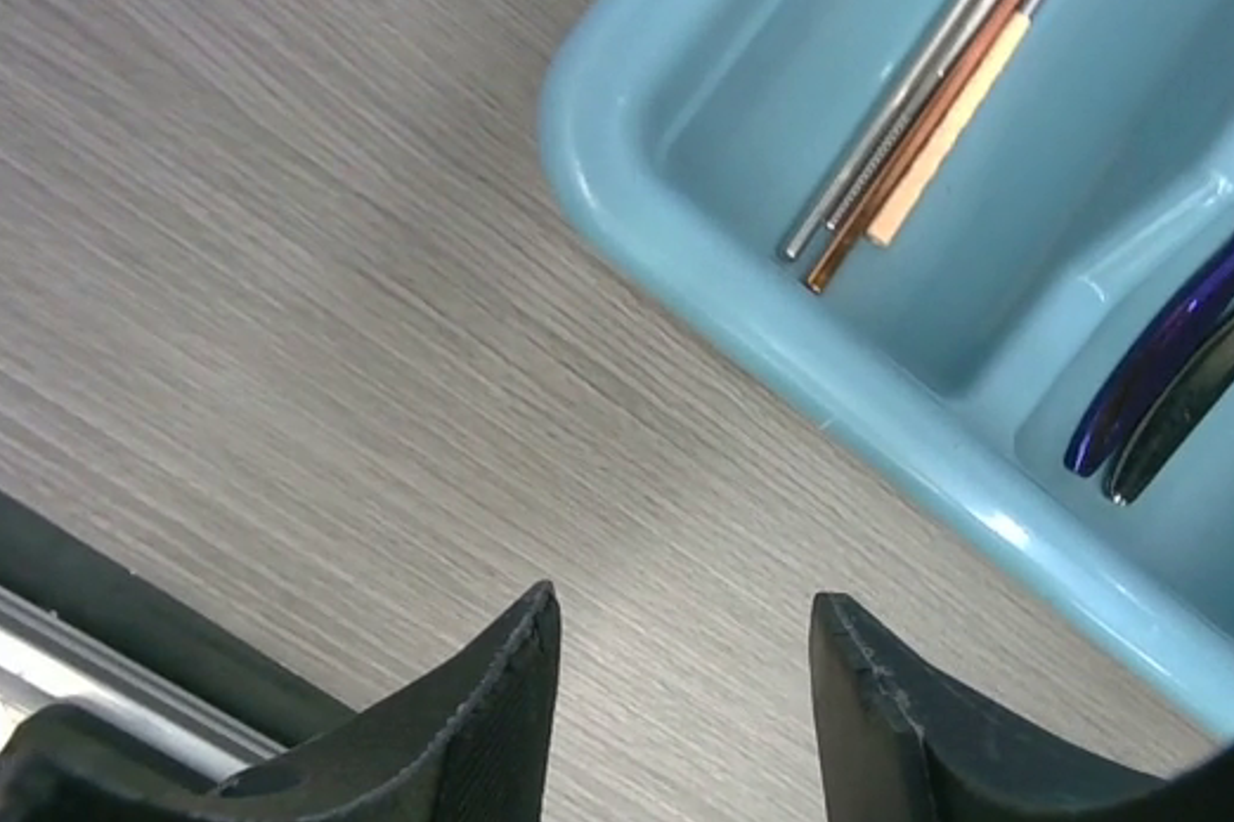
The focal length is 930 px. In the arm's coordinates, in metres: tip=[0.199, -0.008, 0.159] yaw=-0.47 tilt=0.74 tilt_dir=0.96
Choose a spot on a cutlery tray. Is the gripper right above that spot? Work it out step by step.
Cutlery tray: at (1107, 131)
Going straight down, the gripper lands at: (636, 480)
Error right in the picture: about 0.147 m
Error up in the picture: about 0.110 m
Picture right, in the arm's axes = (cos(yaw), sin(yaw)) = (cos(-0.47), sin(-0.47)) = (0.892, -0.453)
Picture up, in the arm's axes = (-sin(yaw), cos(yaw)) = (0.453, 0.892)
Move = error right * picture right + error up * picture up = 0.147 * (0.892, -0.453) + 0.110 * (0.453, 0.892) = (0.181, 0.032) m
New position = tip + move = (0.199, -0.008) + (0.181, 0.032) = (0.380, 0.024) m
Distance to move = sqrt(0.181^2 + 0.032^2) = 0.184 m
Lined up (within 0.02 m)? 0.184 >= 0.02, so no
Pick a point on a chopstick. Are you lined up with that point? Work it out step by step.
Chopstick: at (897, 161)
Going straight down, the gripper lands at: (636, 480)
Error right in the picture: about 0.079 m
Error up in the picture: about 0.098 m
Picture right, in the arm's axes = (cos(yaw), sin(yaw)) = (cos(-0.47), sin(-0.47)) = (0.892, -0.453)
Picture up, in the arm's axes = (-sin(yaw), cos(yaw)) = (0.453, 0.892)
Move = error right * picture right + error up * picture up = 0.079 * (0.892, -0.453) + 0.098 * (0.453, 0.892) = (0.115, 0.052) m
New position = tip + move = (0.199, -0.008) + (0.115, 0.052) = (0.314, 0.044) m
Distance to move = sqrt(0.115^2 + 0.052^2) = 0.126 m
Lined up (within 0.02 m)? 0.126 >= 0.02, so no
